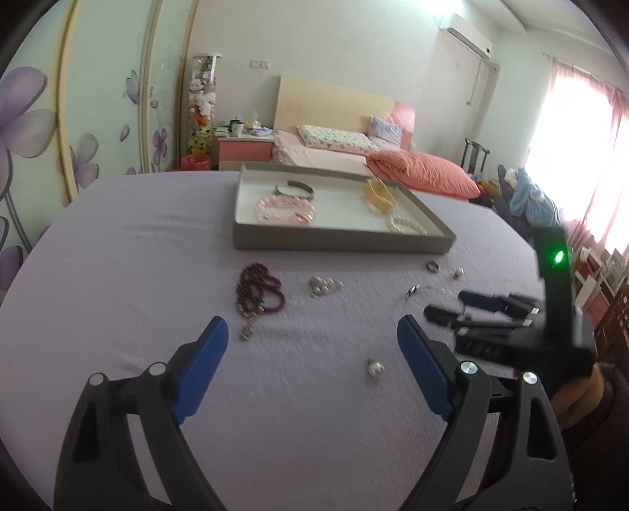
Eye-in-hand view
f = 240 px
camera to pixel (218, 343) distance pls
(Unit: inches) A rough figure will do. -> approximately 4 inches
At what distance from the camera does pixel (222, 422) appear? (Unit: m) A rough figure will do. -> approximately 0.13 meters
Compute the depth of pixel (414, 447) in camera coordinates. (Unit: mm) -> approximately 130 millimeters
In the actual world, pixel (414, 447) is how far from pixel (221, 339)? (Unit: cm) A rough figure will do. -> approximately 16 centimeters
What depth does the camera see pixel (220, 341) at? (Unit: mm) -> approximately 102 millimeters
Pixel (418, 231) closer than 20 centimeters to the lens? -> no
